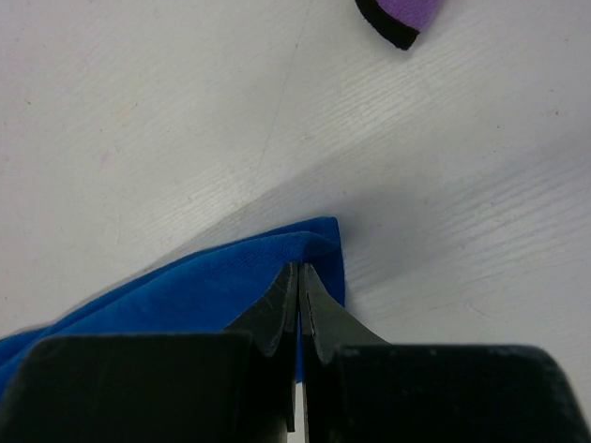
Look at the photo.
Question: Does the spot at 143,280 fall at a range of less than 600 mm from the camera? Write 1 for yes and 0 for no.
Answer: 1

Question: closer to camera: the spot at 48,218 or the spot at 246,242?
Answer: the spot at 246,242

Question: Camera-to-spot at 242,74 range, in millimetres?
Answer: 216 mm

